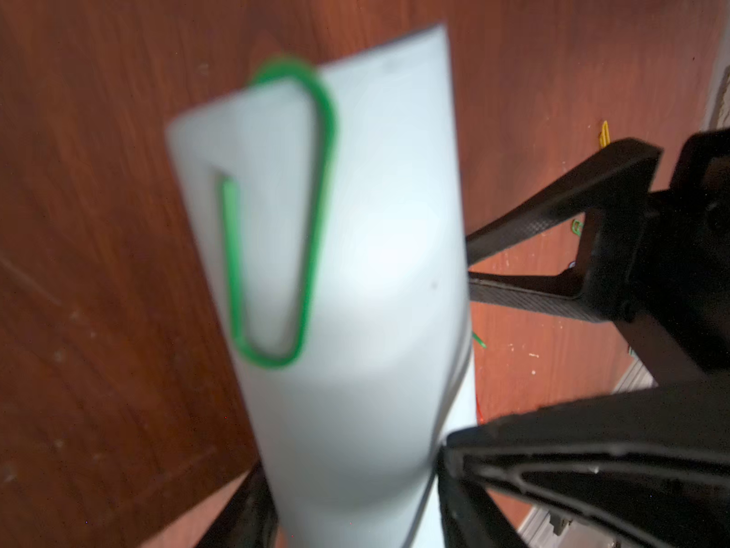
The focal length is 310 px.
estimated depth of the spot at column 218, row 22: 7.0 cm
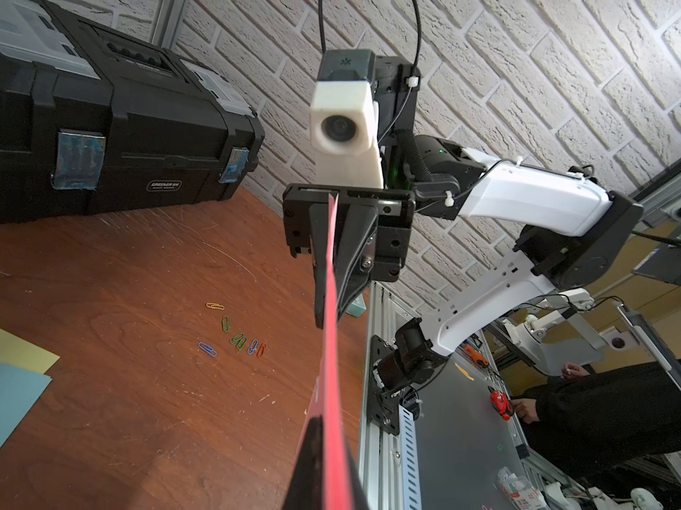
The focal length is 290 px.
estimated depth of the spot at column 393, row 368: 53.5 cm
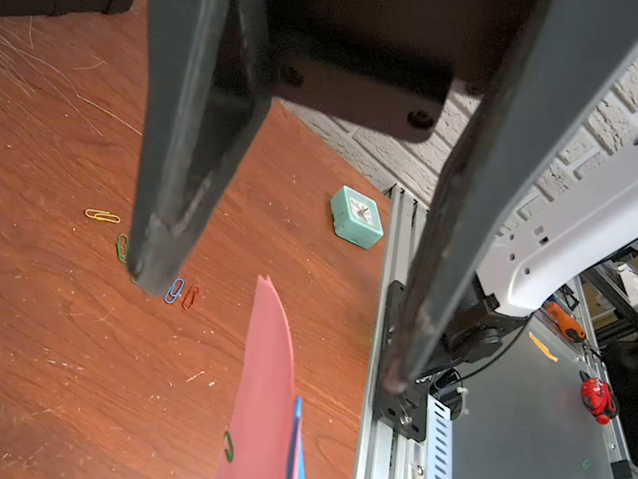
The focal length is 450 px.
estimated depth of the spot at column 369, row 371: 48.2 cm
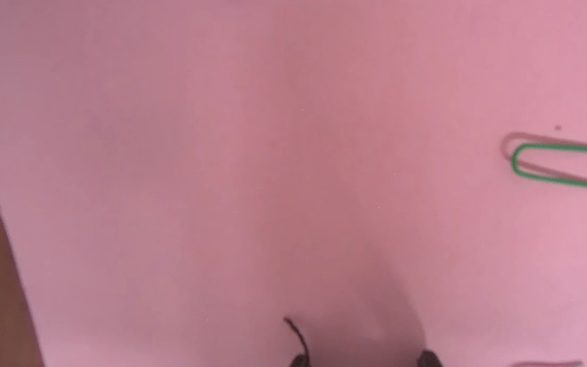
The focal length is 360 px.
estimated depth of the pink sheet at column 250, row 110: 9.2 cm
